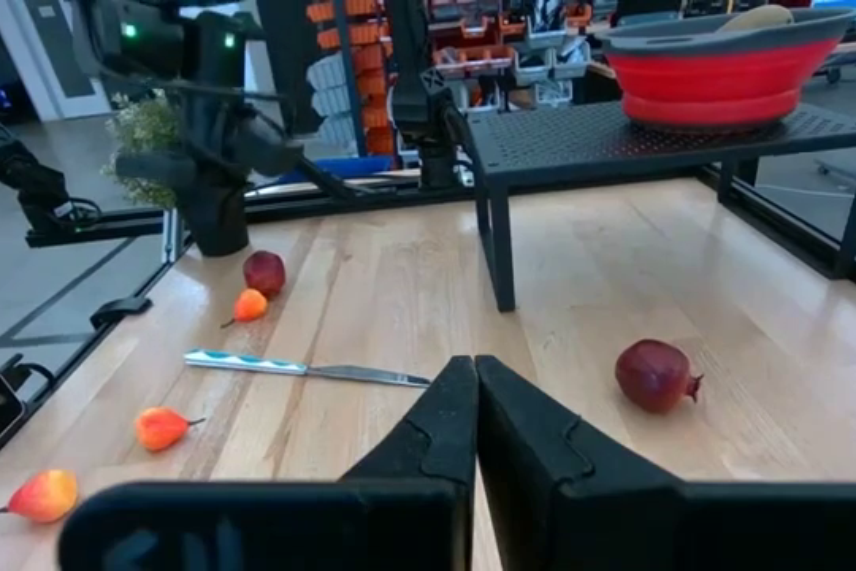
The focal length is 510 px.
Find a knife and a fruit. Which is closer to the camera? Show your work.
Knife: pixel (202, 357), depth: about 45.5 cm
Fruit: pixel (43, 500), depth: about 31.8 cm
Compare the depths: 31.8 < 45.5
Closer to the camera: fruit
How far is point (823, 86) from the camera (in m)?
3.956
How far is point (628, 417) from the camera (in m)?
0.348
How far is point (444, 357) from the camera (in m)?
0.429
